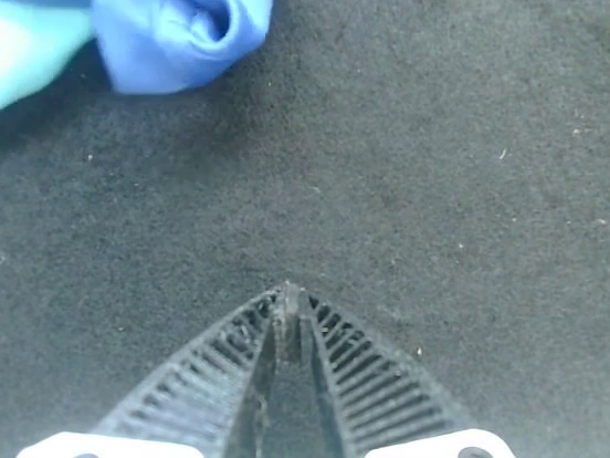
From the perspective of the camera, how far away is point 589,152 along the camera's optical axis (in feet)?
0.447

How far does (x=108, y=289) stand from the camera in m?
0.157

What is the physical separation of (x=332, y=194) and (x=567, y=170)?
0.213 feet

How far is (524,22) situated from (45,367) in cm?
17.7

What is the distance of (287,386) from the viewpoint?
5.61 inches

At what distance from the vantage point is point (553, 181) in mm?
137

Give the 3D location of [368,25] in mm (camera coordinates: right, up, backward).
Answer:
(19, 62, -152)

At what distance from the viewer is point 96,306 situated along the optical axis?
0.516 feet

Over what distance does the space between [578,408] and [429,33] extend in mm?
111

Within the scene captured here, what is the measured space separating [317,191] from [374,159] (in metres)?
0.019

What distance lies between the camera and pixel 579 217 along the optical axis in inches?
5.30

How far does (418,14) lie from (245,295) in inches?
3.87

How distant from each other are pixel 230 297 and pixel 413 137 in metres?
0.071

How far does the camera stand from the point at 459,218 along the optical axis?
0.460 feet

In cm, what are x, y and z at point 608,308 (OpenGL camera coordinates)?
(7.9, -2.1, -13.1)

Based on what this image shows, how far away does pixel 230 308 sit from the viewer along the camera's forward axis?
0.489 ft

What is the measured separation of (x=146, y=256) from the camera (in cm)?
15.6

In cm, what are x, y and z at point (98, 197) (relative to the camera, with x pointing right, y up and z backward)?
(-6.6, 1.0, -16.2)
